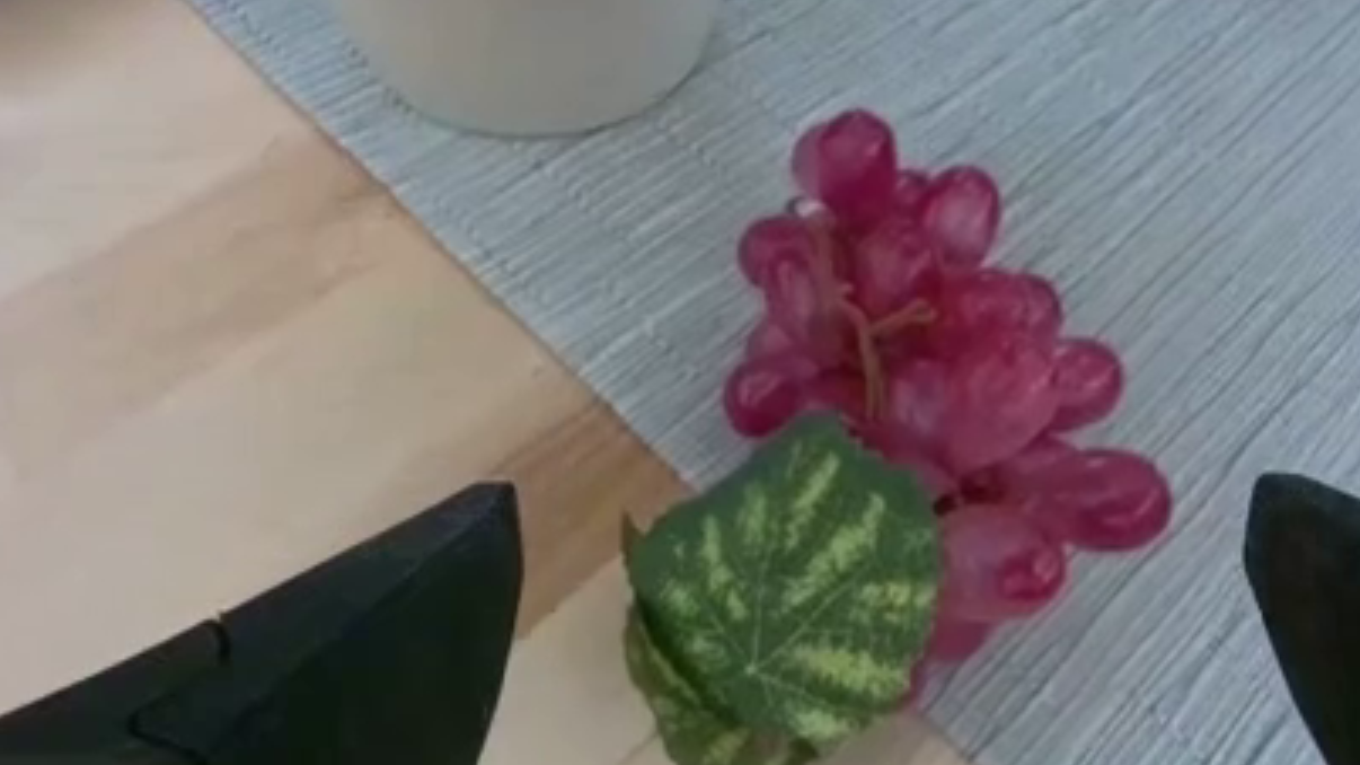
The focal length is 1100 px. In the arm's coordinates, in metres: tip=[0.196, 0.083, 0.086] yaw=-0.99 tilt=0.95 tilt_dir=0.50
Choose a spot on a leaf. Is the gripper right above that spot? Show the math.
Leaf: pixel (786, 566)
Spot straight below the gripper: (816, 681)
Error right in the image ≈ -0.004 m
Error up in the image ≈ 0.017 m
Image right, in the arm's axes = (cos(yaw), sin(yaw)) = (cos(-0.99), sin(-0.99)) = (0.549, -0.836)
Image up, in the arm's axes = (-sin(yaw), cos(yaw)) = (0.836, 0.549)
Move = error right × image right + error up × image up = -0.004 × (0.549, -0.836) + 0.017 × (0.836, 0.549) = (0.012, 0.013) m
New position = tip + move = (0.196, 0.083) + (0.012, 0.013) = (0.208, 0.096) m
Length of the move = √(0.012² + 0.013²) = 0.018 m
Lined up (within 0.02 m)? 0.018 < 0.02, so yes
